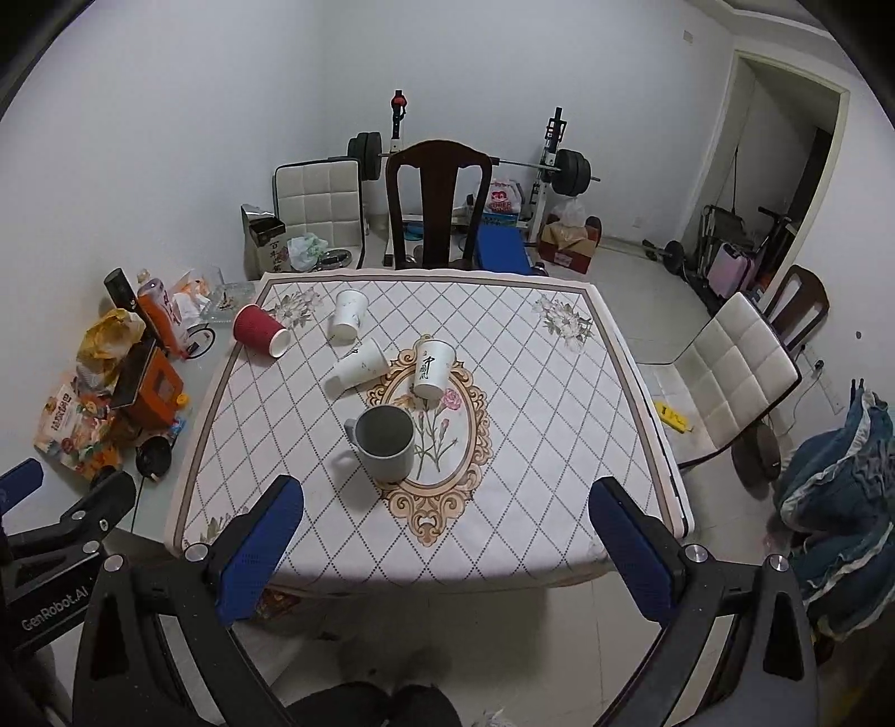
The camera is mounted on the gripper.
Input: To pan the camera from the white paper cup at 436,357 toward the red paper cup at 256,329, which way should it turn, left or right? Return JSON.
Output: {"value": "left"}
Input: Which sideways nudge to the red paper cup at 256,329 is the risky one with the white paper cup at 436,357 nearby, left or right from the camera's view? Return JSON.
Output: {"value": "right"}
